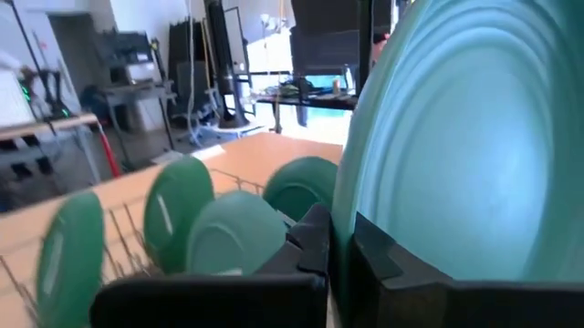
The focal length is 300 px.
Now determine: the spot at pixel <166, 93> or the spot at pixel <294, 99>, which is farther from the camera? Answer in a sentence.
The spot at pixel <166, 93> lies farther out.

Say which is more distant from the camera: the spot at pixel <135, 114> or the spot at pixel <186, 107>. Tell me briefly.
Probably the spot at pixel <186, 107>.

Give me the range from the camera to the spot at pixel <36, 190>. Tell me briefly.
Roughly 2.74m from the viewpoint.

